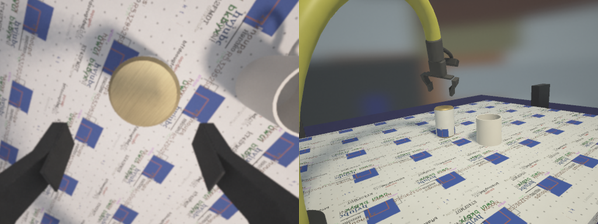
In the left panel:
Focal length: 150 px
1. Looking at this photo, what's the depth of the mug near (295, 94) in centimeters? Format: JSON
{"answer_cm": 24.1}
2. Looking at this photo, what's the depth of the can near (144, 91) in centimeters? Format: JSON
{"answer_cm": 15.0}
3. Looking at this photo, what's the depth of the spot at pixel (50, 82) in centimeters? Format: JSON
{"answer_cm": 26.9}
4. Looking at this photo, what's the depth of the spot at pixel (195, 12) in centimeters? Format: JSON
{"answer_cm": 21.7}
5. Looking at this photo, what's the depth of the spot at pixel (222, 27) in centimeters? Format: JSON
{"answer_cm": 22.2}
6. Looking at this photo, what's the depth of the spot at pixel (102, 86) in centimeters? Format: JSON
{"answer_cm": 26.5}
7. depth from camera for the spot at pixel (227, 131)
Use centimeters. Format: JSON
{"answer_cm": 27.8}
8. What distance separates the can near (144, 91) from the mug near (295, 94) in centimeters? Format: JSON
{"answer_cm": 23.2}
